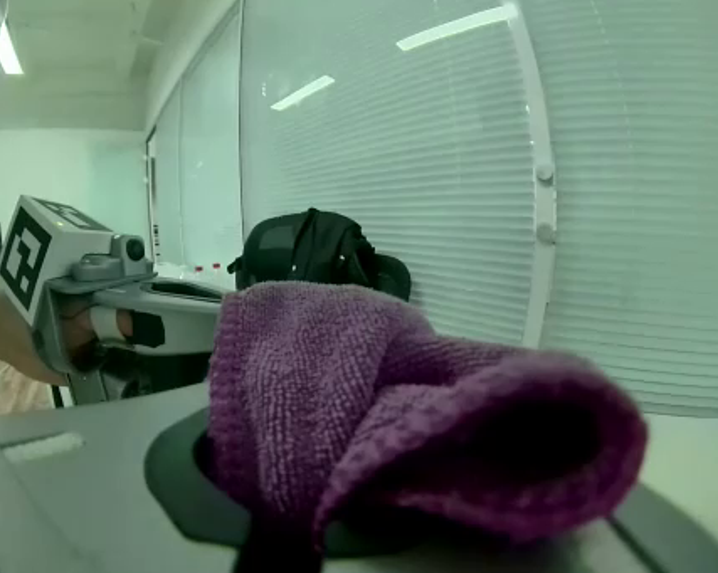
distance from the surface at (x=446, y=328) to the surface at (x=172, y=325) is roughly 605 mm
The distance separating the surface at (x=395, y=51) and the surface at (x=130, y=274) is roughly 738 mm.
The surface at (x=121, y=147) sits 2297 mm from the camera.
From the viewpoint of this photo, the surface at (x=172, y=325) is 111 mm away.
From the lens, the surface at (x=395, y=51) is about 485 mm away.
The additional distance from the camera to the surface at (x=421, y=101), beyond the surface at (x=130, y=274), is 383 mm.
